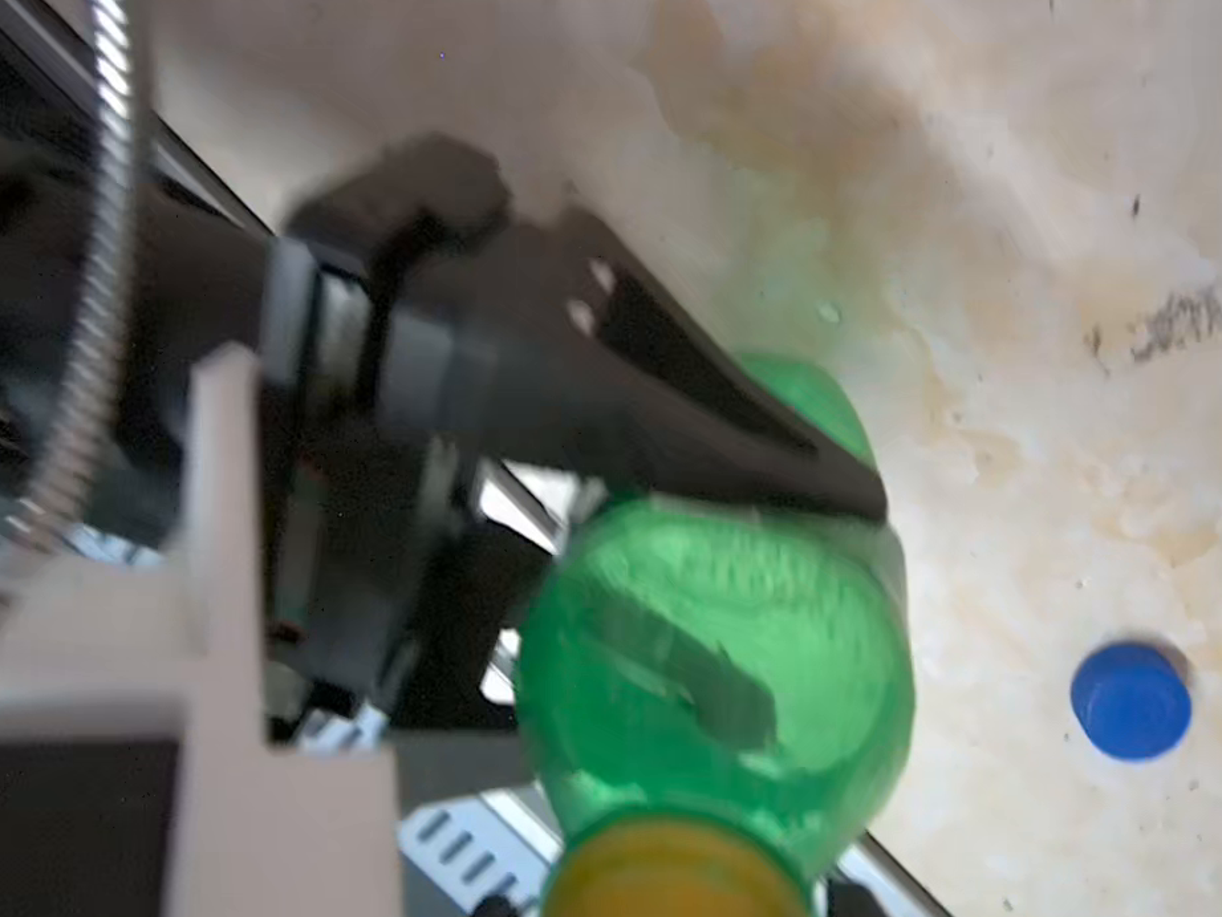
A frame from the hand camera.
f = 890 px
Operator: How far is it from the bottle at (x=715, y=666) over to the blue cap at (x=1132, y=694) in centimetres?
Robot: About 20.1 cm
Operator: What's the actual width across the blue cap at (x=1132, y=694) in centimetres?
Robot: About 3.2 cm
Operator: hey which is further back, the bottle at (x=715, y=666) or the blue cap at (x=1132, y=694)
Robot: The blue cap
